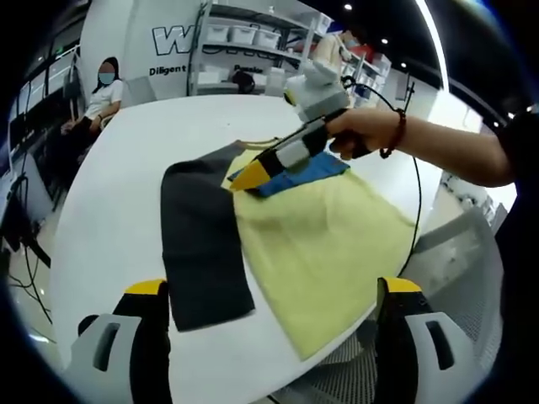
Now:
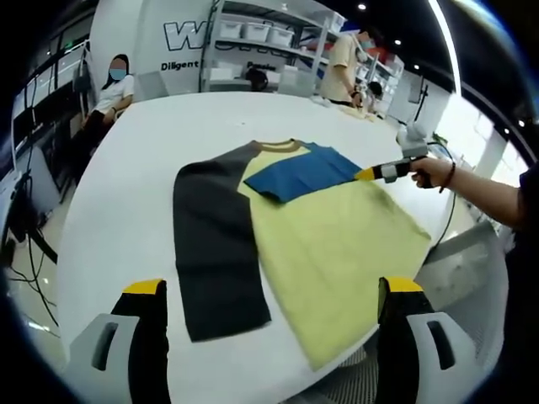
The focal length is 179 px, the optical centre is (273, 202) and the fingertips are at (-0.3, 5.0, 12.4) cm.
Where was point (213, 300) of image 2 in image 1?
[199, 290]
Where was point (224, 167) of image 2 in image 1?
[209, 165]
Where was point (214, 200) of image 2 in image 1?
[199, 196]
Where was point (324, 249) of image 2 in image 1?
[307, 240]
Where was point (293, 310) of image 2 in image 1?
[277, 298]
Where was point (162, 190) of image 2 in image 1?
[150, 189]
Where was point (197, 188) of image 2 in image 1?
[183, 185]
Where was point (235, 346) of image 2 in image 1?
[222, 335]
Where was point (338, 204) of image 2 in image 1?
[322, 197]
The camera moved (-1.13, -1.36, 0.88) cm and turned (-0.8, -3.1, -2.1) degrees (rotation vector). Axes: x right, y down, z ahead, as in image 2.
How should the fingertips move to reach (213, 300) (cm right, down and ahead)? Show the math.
Match in image 1: (199, 290)
Lens distortion: too large to triangulate
Depth ≈ 16.0 cm
Right of the camera ≈ -6.4 cm
Down from the camera ≈ 10.3 cm
From the fingertips = (right, down, depth) - fingertips = (-6.4, 10.3, 16.0) - (-0.3, 5.0, 12.4) = (-6.1, 5.3, 3.6) cm
If I closed now, would that point be between the fingertips? no
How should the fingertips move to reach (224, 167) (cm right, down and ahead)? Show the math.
Match in image 1: (209, 165)
Lens distortion: small
Without the rotation = (209, 165) rotated by (0.8, 3.1, 2.1) degrees = (221, 161)
Parallax in y = 161 - 167 = -6 px, too small to triangulate
Depth ≈ 31.3 cm
Right of the camera ≈ -9.0 cm
Down from the camera ≈ -6.4 cm
From the fingertips = (right, down, depth) - fingertips = (-9.0, -6.4, 31.3) - (-0.3, 5.0, 12.4) = (-8.7, -11.4, 18.9) cm
If I closed now, would that point be between the fingertips? no
